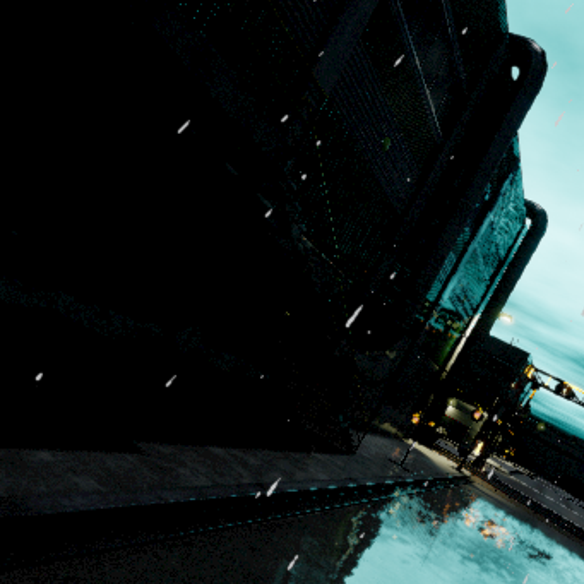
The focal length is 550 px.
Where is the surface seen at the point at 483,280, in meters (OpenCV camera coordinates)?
(11.30, -0.52, 32.07)

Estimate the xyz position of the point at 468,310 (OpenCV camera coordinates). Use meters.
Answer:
(10.54, 1.28, 32.27)

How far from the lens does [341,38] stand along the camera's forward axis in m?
13.1

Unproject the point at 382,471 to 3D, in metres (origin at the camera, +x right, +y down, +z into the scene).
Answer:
(3.02, 5.98, 17.24)

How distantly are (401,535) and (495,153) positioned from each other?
14.5 metres

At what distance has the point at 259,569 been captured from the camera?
6747mm

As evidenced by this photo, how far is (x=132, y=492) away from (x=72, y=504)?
3.47ft

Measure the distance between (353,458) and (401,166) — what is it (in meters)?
9.42

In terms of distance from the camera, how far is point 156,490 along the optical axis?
22.8 ft

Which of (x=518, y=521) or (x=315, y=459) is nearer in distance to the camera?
(x=315, y=459)

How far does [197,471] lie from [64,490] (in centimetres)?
293

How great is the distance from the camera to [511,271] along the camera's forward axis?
3225cm

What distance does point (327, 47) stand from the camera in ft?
42.1

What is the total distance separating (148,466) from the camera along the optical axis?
7713 mm

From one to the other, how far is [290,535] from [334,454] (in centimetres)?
763

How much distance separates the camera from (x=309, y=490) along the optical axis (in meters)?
10.7

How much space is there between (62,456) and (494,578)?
1066 centimetres

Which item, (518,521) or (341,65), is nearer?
(341,65)

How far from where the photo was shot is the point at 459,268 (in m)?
26.7

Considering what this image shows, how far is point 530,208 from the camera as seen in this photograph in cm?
3292
